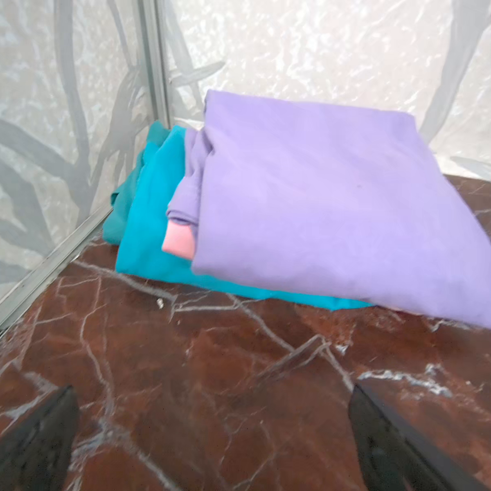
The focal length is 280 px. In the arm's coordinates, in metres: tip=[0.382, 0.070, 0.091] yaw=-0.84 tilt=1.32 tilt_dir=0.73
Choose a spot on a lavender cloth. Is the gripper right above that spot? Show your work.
Lavender cloth: at (322, 203)
Where the gripper would land: (212, 469)
Gap right in the image ≈ 0.076 m
Gap up in the image ≈ 0.117 m
Image right, in the arm's axes = (cos(yaw), sin(yaw)) = (cos(-0.84), sin(-0.84)) = (0.667, -0.745)
Image up, in the arm's axes = (-sin(yaw), cos(yaw)) = (0.745, 0.667)
Move = gap right × image right + gap up × image up = 0.076 × (0.667, -0.745) + 0.117 × (0.745, 0.667) = (0.138, 0.021) m
New position = tip + move = (0.382, 0.070) + (0.138, 0.021) = (0.520, 0.091) m
Length of the move = √(0.138² + 0.021²) = 0.140 m
Lined up (within 0.02 m)? 0.140 ≥ 0.02, so no
